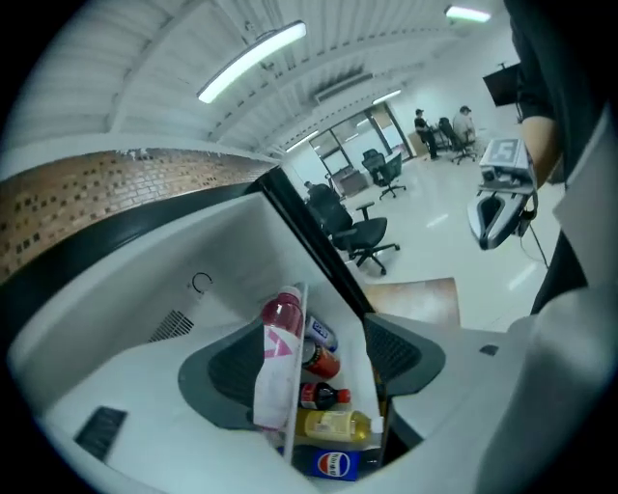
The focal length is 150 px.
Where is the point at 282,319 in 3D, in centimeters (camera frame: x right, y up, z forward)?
(-3.9, -10.0, 18.1)

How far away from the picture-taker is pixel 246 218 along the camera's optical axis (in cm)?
26.7

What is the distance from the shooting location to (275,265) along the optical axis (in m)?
0.310

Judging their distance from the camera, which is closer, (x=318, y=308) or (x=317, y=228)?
(x=317, y=228)

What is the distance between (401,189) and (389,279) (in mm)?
2860

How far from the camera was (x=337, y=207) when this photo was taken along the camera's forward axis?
1.739 meters

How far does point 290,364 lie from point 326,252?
0.224 metres

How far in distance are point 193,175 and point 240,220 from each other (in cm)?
177.1

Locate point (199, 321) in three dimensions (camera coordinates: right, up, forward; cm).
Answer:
(-22.2, -15.2, 22.7)

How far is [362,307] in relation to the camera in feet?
1.221

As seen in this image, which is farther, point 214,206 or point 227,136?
point 227,136

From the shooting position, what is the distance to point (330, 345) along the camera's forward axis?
1.108ft

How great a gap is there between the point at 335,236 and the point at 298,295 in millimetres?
1291

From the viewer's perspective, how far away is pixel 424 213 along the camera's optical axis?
200.9cm

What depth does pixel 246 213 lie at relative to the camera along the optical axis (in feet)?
0.847

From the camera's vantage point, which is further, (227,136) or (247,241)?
(227,136)

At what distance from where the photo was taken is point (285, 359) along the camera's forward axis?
5.47 inches

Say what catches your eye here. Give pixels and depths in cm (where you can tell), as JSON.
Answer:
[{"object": "yellow bottle", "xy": [334, 425]}, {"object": "white label", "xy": [279, 358], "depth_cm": 13.6}, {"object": "Pepsi bottle", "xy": [338, 464]}]
